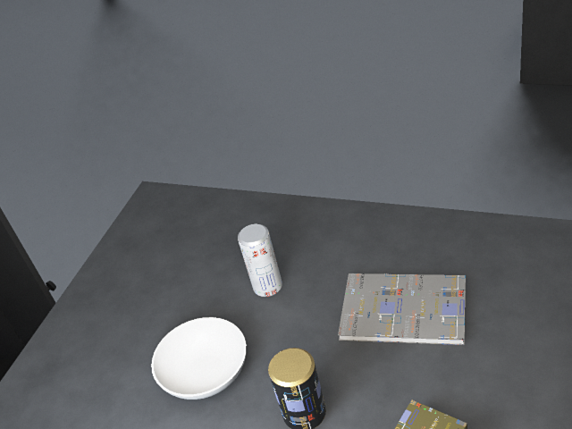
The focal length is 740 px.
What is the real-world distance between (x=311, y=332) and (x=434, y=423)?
0.912 ft

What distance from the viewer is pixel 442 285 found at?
1.229 metres

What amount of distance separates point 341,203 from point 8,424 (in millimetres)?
710

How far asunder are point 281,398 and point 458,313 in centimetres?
33.3

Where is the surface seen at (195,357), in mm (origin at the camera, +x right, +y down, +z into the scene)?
(-150, 237, 1221)

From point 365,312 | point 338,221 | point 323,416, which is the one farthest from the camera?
point 338,221

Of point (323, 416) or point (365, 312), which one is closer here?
point (323, 416)

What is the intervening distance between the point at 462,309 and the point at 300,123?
1.757m

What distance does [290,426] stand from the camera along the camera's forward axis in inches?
42.71

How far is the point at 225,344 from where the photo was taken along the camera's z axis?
1.220 meters

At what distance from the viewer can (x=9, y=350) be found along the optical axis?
85.31 inches

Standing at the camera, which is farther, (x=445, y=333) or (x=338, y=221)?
(x=338, y=221)

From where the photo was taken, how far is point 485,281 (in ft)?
4.057

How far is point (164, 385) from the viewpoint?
115.9 centimetres

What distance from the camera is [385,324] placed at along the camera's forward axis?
1190mm

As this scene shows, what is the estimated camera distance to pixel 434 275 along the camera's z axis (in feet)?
4.097

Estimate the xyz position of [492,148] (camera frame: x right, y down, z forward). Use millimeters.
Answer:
(718, -228, 2534)

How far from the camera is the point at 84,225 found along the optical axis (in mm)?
2619

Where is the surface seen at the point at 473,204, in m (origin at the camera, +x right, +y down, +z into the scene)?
(0.601, -0.033, 2.347)

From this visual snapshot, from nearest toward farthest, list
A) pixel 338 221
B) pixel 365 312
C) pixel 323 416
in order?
pixel 323 416
pixel 365 312
pixel 338 221

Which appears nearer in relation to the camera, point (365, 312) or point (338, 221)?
point (365, 312)

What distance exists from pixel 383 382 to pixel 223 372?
258 mm

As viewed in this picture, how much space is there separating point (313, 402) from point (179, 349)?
0.282m
